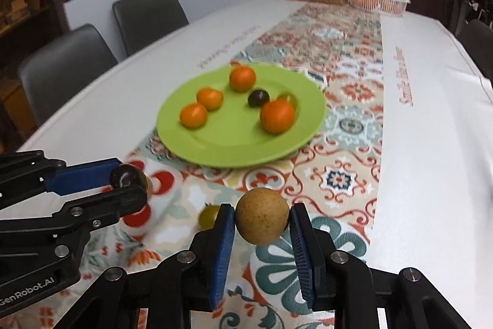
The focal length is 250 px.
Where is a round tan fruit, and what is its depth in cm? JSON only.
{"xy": [261, 215], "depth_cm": 10.8}
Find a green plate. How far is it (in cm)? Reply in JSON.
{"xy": [219, 148], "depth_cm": 26.6}
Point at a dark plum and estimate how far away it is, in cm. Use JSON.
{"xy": [125, 177], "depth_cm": 13.4}
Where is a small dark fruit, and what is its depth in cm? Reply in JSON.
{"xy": [257, 97], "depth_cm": 31.8}
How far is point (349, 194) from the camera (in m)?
0.226
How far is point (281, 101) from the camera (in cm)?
27.6
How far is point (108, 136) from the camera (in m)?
0.316
